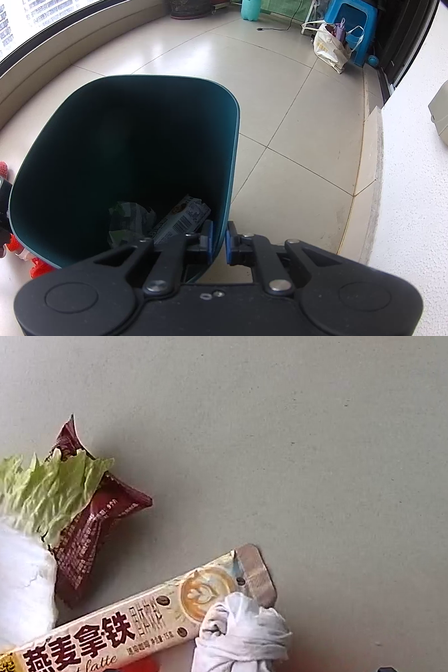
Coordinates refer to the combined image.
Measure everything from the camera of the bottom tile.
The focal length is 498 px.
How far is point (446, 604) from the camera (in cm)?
22.8
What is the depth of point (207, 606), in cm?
21.3
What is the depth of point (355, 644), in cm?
22.7
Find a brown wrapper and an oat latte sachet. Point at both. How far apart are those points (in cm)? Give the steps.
Brown wrapper: at (95, 533), depth: about 20.1 cm
Oat latte sachet: at (120, 640), depth: about 20.8 cm
Difference in the image plane: about 4.7 cm
Depth difference = 20.8 - 20.1 = 0.7 cm
Total distance = sqrt(difference in the image plane^2 + depth difference^2) = sqrt(4.7^2 + 0.7^2) = 4.8 cm
